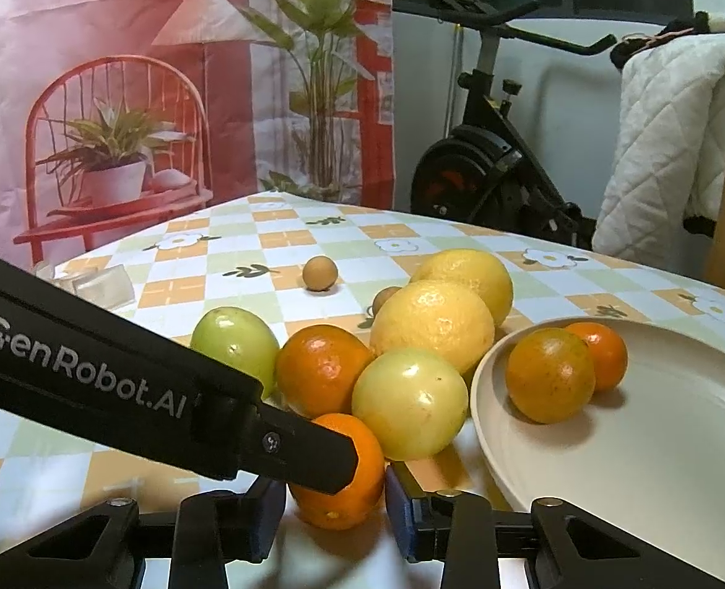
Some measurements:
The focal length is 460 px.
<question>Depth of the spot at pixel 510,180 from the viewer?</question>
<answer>1.217m.</answer>
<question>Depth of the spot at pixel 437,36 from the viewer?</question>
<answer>1.510m.</answer>
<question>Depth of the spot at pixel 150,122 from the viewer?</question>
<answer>0.880m.</answer>
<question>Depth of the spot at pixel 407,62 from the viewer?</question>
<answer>1.508m.</answer>
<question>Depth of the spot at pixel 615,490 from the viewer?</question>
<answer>0.161m.</answer>
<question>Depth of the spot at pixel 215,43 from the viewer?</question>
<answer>0.886m.</answer>
